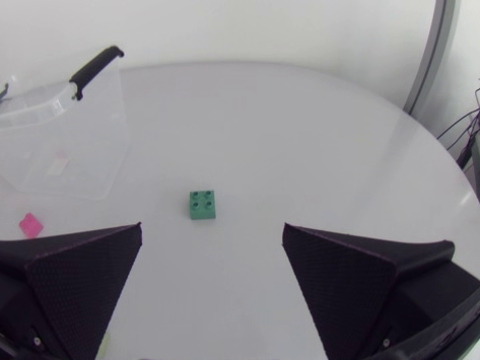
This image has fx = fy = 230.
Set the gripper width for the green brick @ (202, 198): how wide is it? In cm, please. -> Around 3.1 cm
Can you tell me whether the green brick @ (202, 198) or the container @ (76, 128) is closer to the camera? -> The container
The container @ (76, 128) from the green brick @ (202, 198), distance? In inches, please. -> Around 6.9 in
